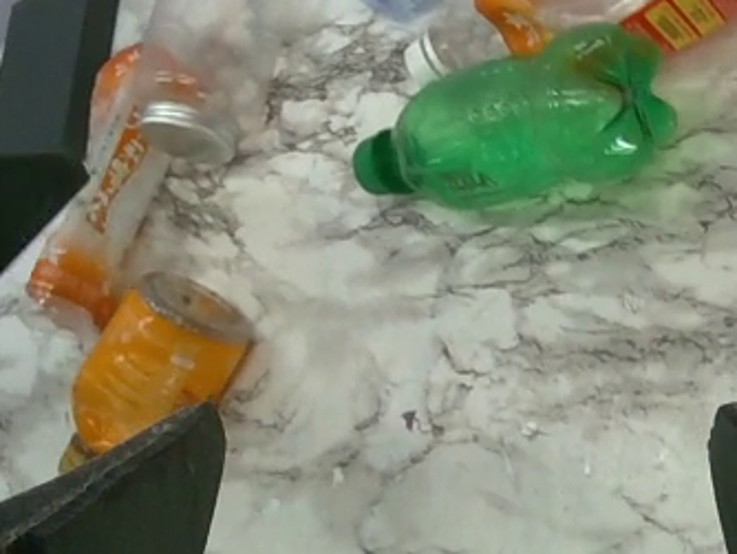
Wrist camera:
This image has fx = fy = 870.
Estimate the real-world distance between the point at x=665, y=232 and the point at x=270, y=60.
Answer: 11.6 inches
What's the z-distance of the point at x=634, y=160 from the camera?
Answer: 12.8 inches
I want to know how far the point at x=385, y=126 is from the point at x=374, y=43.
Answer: 2.3 inches
